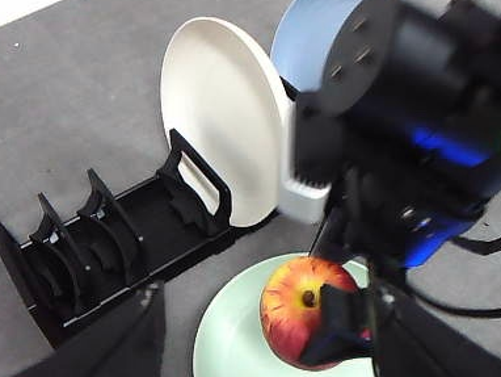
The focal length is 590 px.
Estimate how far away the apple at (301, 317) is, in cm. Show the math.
Real size ≈ 6.8 cm
Endpoints: (288, 363), (319, 258)
Size in pixels = sqrt((319 - 288)^2 + (363 - 258)^2) = 109 px
Depth = focal length * real size / size in pixels = 590 * 6.8 / 109 = 36.8 cm
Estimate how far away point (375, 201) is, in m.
0.319
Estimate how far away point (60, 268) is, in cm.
56.4
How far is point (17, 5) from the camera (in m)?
0.849
